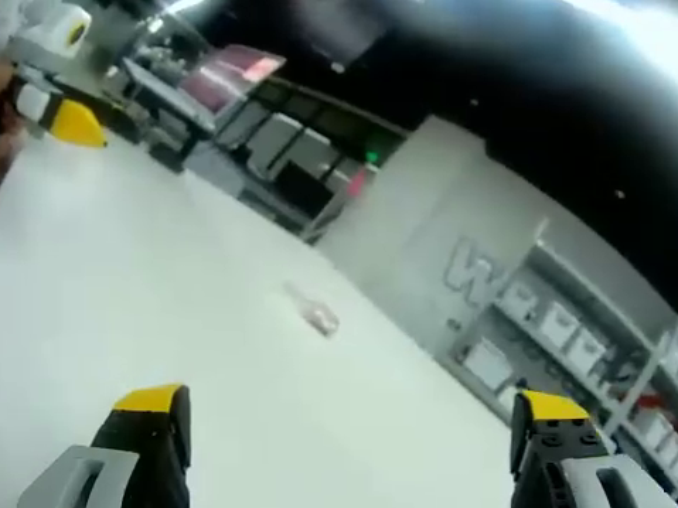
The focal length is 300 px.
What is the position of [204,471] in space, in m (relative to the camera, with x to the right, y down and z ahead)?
(-0.073, 0.117, 0.118)

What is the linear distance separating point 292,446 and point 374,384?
0.265 m

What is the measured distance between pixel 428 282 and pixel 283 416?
10.310 feet

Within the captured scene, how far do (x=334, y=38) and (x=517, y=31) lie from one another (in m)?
2.152

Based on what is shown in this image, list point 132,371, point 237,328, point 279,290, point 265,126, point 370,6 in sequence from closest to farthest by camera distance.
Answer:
point 132,371 → point 237,328 → point 279,290 → point 370,6 → point 265,126

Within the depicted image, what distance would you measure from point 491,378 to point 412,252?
162.8 cm

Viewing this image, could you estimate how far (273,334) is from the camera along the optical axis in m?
0.341

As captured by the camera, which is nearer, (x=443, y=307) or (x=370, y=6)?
(x=370, y=6)

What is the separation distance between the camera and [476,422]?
0.659 m

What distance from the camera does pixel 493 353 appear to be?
232.3 cm

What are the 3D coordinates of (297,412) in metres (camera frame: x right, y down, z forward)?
(-0.036, 0.139, 0.237)

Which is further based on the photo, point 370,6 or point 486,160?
point 486,160

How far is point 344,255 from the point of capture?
347.2cm

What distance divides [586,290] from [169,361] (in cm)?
291.2

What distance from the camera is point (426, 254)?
3263mm

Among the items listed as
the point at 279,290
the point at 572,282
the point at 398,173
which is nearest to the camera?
the point at 279,290

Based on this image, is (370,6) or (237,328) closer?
(237,328)

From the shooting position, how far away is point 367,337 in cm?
66.1

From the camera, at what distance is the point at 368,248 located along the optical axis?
11.168 feet

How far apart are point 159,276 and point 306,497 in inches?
8.97

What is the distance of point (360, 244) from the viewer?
3447mm

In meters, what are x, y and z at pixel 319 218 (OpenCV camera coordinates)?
(-0.228, -0.409, 3.464)

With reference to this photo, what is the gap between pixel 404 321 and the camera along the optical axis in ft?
10.293
